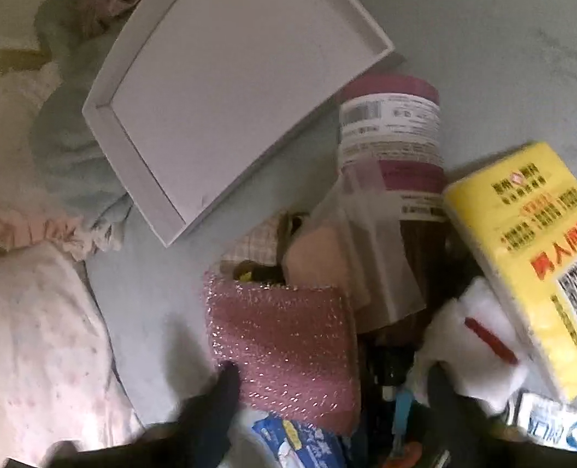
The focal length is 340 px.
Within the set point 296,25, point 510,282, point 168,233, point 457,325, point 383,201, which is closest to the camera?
point 510,282

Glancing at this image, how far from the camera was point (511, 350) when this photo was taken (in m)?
0.11

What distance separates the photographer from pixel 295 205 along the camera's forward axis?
0.24m

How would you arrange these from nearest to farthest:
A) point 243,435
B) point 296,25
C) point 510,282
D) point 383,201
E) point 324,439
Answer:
point 510,282 → point 383,201 → point 324,439 → point 296,25 → point 243,435

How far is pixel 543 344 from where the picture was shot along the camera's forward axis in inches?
3.44

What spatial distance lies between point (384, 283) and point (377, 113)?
78mm

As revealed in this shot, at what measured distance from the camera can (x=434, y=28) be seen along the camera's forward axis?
0.17 m

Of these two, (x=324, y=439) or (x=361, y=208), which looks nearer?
(x=361, y=208)

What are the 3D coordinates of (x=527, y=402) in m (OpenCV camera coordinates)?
(0.122, 0.084, 0.124)

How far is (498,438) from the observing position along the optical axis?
60 millimetres

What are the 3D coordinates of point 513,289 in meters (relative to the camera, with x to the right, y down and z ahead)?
(0.078, 0.017, 0.097)

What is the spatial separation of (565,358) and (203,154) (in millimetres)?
300

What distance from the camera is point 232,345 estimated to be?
0.579ft

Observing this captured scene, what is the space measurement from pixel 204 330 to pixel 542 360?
294 mm

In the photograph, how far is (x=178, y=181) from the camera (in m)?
0.33

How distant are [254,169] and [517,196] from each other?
0.630 feet

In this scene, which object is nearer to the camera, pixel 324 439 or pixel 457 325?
pixel 457 325

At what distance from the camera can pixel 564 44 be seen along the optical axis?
0.11 metres

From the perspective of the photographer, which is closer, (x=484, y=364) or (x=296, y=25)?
(x=484, y=364)

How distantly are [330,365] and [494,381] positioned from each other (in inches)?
2.83

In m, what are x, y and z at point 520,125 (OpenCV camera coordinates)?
(0.115, -0.061, 0.136)

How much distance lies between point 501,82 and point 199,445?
0.679 feet

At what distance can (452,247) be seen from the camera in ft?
0.50
